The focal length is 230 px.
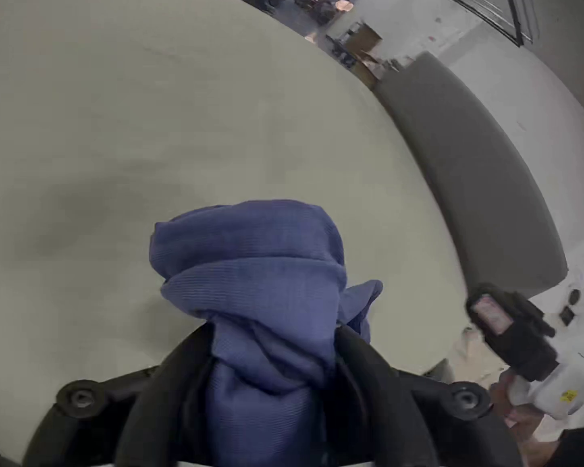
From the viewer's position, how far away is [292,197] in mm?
317

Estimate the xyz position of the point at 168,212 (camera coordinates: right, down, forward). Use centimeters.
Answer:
(-11.7, -1.9, 19.6)

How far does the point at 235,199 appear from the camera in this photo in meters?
0.25

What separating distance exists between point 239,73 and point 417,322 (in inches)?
24.92

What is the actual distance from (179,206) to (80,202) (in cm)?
9.8

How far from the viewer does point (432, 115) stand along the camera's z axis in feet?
3.34

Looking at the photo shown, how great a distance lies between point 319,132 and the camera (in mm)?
467

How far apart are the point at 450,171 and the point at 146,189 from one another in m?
1.23

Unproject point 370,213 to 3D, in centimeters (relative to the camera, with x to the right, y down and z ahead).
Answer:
(16.2, -3.9, 45.6)

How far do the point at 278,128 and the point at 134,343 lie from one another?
1.213 ft

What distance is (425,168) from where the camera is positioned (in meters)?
1.06

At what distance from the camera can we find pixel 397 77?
1.18 metres

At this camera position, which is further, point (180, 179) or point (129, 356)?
point (180, 179)

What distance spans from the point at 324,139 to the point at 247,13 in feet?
2.47

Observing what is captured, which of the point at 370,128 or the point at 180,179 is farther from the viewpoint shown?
the point at 370,128

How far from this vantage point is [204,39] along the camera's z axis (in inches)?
13.82

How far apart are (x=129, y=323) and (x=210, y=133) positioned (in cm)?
24.0

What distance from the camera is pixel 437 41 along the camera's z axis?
4624 mm

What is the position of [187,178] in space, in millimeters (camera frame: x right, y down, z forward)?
(-111, -57, 221)

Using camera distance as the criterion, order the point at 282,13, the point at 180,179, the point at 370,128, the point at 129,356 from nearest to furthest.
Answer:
1. the point at 129,356
2. the point at 180,179
3. the point at 370,128
4. the point at 282,13

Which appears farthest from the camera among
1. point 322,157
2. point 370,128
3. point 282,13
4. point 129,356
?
point 282,13

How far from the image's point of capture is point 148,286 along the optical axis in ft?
0.53

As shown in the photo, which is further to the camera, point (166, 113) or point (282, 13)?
point (282, 13)
